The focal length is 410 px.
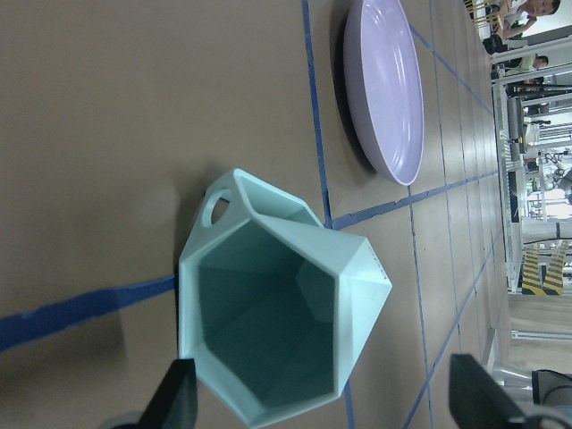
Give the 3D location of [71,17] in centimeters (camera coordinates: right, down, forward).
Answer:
(-7.9, -7.2, 15.0)

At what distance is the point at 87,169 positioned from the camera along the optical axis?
0.151 metres

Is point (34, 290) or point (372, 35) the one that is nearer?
point (34, 290)

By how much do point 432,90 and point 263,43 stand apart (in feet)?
1.689

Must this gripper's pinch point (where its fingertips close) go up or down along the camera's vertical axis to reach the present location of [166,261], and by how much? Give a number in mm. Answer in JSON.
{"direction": "up", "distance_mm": 38}

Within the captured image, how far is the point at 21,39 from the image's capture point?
0.442 ft

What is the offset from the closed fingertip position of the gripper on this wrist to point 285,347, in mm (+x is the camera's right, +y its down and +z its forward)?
(-14, 10, 54)

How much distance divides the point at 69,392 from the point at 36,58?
0.371 ft

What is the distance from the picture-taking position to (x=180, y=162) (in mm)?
192

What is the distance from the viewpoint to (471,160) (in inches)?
41.75

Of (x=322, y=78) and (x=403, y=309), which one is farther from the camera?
(x=403, y=309)

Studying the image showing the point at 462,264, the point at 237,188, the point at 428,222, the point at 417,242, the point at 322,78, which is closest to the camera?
the point at 237,188

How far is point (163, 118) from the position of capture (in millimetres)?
185

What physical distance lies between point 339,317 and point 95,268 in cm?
9.1

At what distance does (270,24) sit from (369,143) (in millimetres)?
134

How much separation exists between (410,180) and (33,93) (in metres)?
0.364

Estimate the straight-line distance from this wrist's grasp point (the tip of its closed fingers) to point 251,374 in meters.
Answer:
0.044

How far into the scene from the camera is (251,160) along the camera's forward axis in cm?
24.1

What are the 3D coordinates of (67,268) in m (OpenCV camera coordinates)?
(-0.076, 0.018, 0.143)

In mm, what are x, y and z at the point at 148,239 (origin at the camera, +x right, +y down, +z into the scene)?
(-58, 10, 173)

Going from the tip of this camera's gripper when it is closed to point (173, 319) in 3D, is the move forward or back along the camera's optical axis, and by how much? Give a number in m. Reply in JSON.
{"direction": "forward", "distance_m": 0.022}

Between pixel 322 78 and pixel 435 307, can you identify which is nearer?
pixel 322 78

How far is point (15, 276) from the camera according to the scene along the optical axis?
128mm

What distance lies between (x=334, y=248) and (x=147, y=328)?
85mm

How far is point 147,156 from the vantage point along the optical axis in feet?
0.577

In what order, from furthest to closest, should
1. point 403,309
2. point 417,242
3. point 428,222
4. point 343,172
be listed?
point 428,222 > point 417,242 > point 403,309 > point 343,172

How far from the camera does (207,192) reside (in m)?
0.202
